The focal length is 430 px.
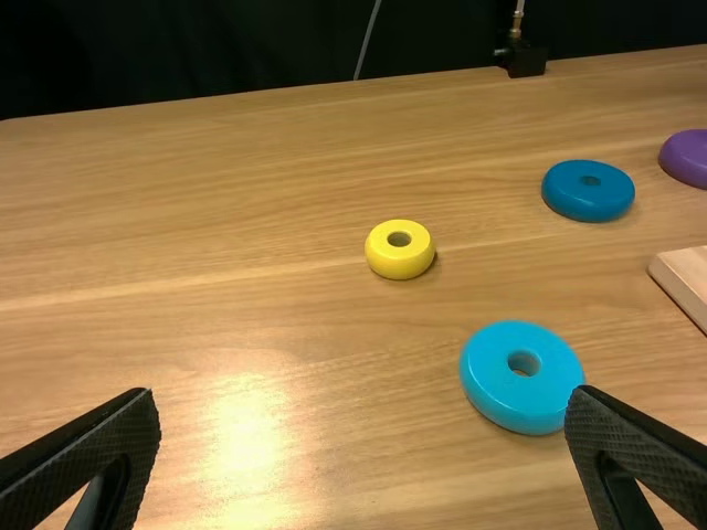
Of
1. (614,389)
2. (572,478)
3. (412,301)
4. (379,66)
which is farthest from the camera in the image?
(379,66)

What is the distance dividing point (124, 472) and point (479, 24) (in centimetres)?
67.0

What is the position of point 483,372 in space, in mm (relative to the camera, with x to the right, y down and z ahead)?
(63, 55, 217)

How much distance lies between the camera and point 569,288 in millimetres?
281

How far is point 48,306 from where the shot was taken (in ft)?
0.975

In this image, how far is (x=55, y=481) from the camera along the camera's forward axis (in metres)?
0.058

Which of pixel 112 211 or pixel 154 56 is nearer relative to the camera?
pixel 112 211

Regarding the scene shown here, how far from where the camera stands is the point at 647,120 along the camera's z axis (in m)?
0.444

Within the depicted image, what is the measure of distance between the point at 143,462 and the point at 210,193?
343 mm

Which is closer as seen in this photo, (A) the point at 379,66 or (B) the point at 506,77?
(B) the point at 506,77

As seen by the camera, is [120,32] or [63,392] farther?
[120,32]

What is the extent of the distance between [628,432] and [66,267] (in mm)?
372

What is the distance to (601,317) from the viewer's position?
0.860 feet

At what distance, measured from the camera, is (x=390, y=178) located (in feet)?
1.283

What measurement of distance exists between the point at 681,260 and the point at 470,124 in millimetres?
257

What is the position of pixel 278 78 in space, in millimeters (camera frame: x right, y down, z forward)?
(-110, -258, 602)

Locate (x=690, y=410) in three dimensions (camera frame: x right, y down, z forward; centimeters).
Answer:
(16.8, 7.4, 21.5)

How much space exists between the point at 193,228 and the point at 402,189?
0.179 meters

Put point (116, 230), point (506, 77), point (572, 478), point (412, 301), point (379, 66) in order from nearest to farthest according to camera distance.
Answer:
point (572, 478) → point (412, 301) → point (116, 230) → point (506, 77) → point (379, 66)

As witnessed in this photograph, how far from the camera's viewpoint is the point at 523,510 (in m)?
0.187

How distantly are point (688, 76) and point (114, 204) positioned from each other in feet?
2.165

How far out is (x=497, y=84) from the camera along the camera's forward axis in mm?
536

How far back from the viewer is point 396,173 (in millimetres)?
397
